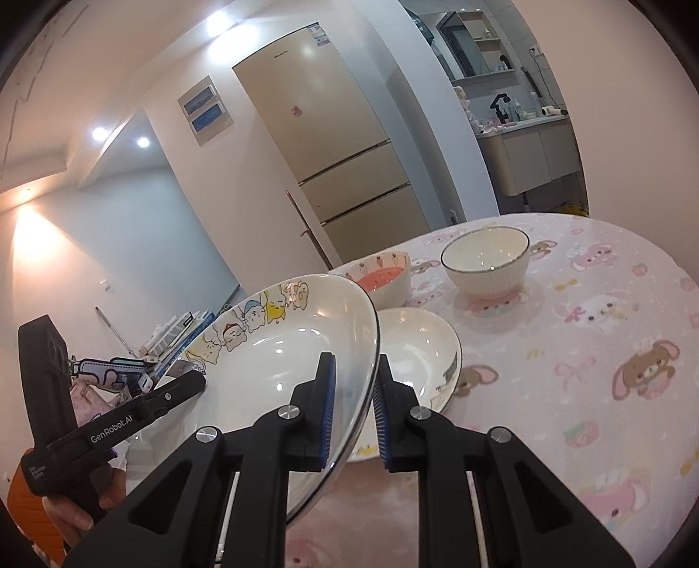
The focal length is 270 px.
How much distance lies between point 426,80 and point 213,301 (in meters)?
3.53

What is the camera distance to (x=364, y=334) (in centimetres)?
13.4

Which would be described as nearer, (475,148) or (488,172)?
(475,148)

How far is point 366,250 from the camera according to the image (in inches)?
57.07

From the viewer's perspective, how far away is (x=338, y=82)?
3.401 feet

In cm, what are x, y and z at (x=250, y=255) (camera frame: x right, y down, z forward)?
(-76.1, -28.2, 197.6)

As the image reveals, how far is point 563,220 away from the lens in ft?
1.16

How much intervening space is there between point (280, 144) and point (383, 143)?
0.52 metres

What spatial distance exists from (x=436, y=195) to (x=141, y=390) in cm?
199.3

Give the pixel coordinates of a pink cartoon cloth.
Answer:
(590, 350)

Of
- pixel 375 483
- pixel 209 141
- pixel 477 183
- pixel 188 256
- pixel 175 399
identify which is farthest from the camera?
pixel 188 256

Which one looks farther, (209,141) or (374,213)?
(209,141)

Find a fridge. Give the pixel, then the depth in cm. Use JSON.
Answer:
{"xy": [341, 144], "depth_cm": 119.2}

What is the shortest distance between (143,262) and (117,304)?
2.149 feet

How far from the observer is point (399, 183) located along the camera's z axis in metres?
1.29

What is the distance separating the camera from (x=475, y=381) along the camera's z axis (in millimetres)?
222

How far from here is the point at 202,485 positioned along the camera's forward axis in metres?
0.05

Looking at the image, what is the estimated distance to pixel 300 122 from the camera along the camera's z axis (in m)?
1.14

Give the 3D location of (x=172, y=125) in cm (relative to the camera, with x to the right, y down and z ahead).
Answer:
(-138.4, -131.4, 146.6)

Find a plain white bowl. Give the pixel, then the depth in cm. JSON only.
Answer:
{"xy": [485, 260], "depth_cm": 33.3}
